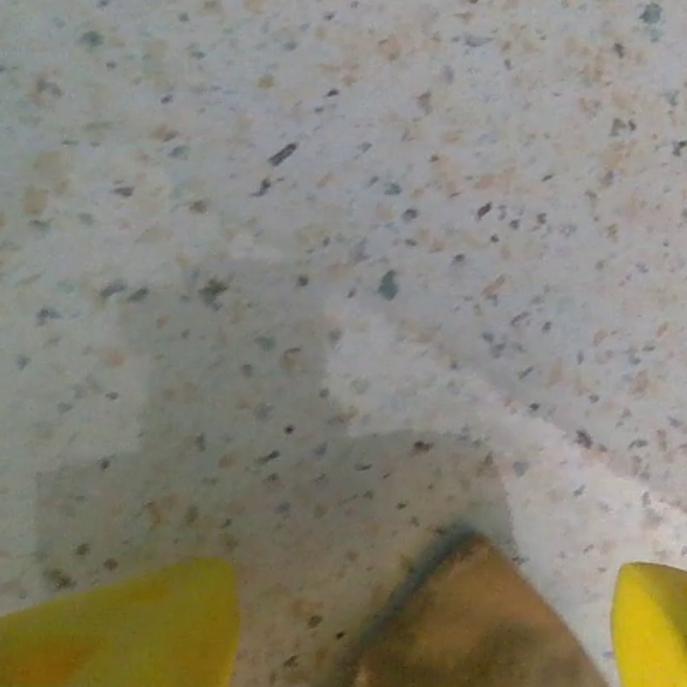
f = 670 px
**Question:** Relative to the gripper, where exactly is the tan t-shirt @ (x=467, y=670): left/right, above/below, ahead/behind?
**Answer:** 0.7 centimeters right, then 2.6 centimeters down, then 0.8 centimeters forward

